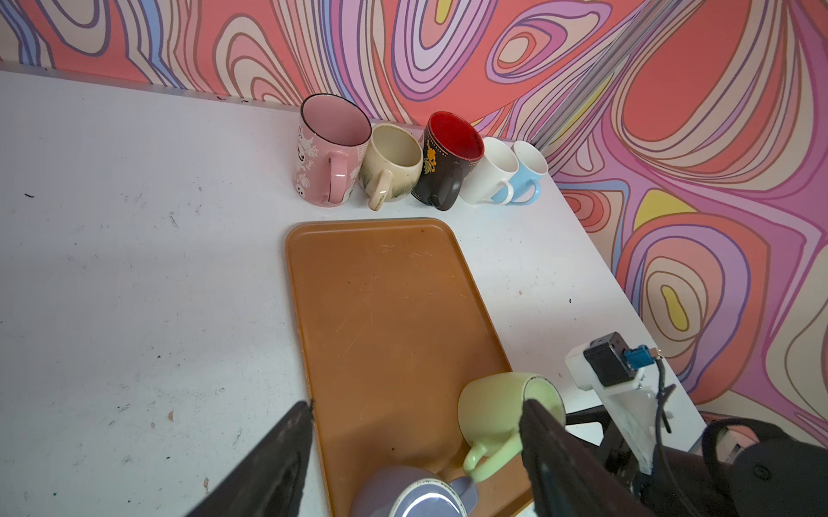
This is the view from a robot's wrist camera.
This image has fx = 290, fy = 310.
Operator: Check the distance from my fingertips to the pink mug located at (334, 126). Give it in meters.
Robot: about 0.388 m
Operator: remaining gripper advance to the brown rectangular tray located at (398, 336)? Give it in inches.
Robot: about 9.1 in
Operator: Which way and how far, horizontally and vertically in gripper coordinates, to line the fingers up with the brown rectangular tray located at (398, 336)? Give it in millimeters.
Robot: left 20 mm and down 170 mm
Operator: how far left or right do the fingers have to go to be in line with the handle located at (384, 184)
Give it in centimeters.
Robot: left 4.0 cm
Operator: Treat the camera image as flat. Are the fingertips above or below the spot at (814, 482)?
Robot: above
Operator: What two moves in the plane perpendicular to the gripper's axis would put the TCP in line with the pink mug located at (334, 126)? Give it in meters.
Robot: left 0.107 m and up 0.057 m
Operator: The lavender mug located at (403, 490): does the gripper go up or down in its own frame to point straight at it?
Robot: down
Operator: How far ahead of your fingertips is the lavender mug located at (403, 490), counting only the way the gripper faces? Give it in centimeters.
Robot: about 6.4 cm
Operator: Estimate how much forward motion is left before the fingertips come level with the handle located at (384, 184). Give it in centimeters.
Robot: about 33.3 cm
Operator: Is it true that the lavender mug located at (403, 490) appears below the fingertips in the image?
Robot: yes
